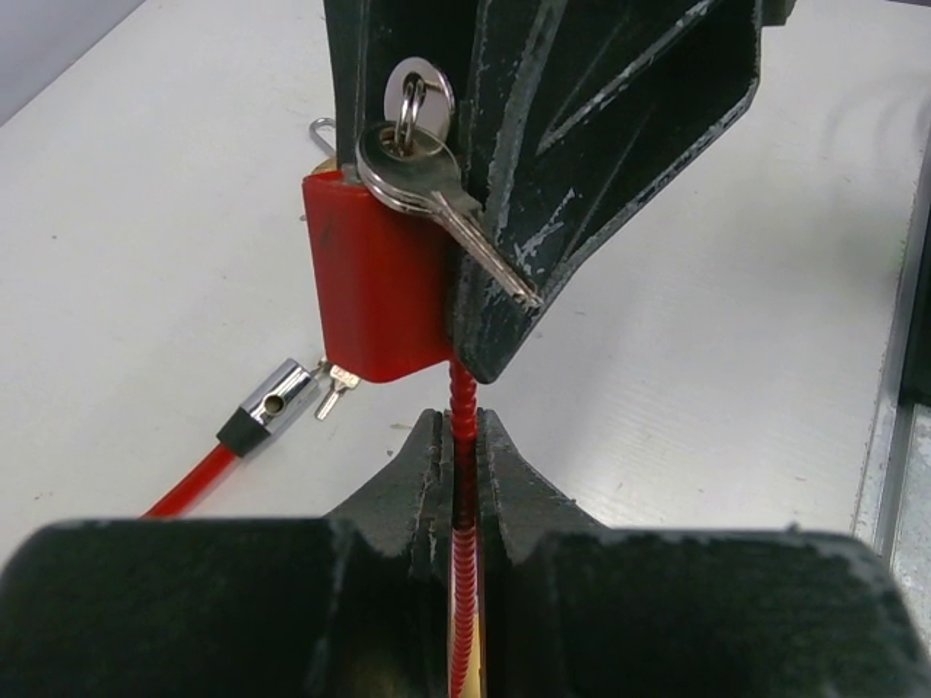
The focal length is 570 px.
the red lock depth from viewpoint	0.084 meters.
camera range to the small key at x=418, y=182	0.079 meters.
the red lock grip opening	0.022 meters.
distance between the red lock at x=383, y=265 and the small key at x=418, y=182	0.013 meters.
